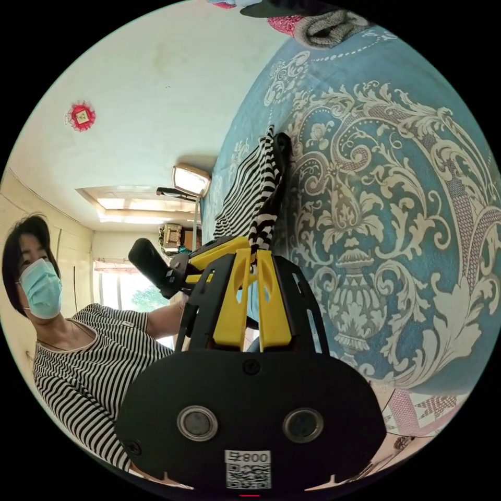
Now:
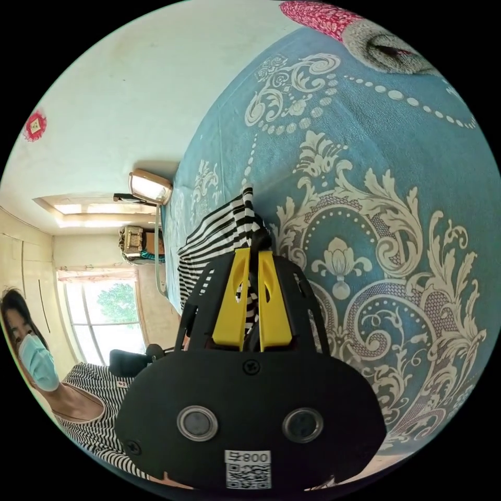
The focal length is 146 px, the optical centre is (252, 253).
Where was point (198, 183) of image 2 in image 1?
[234, 158]
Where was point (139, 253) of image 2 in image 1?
[177, 248]
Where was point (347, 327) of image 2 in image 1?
[335, 160]
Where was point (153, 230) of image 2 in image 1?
[191, 228]
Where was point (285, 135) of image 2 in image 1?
[285, 100]
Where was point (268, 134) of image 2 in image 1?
[277, 104]
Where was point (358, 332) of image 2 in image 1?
[343, 158]
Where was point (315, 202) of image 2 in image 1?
[302, 118]
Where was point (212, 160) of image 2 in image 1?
[244, 137]
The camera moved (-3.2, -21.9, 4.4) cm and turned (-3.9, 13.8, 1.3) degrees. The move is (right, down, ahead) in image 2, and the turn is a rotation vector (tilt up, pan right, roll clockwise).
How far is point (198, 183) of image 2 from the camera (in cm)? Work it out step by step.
Same point in image 1: (234, 158)
Lens distortion: too large to triangulate
Estimated depth ~ 49.3 cm
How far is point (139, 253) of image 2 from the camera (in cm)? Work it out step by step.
Same point in image 1: (177, 248)
Lens distortion: too large to triangulate
Estimated depth ~ 217.3 cm
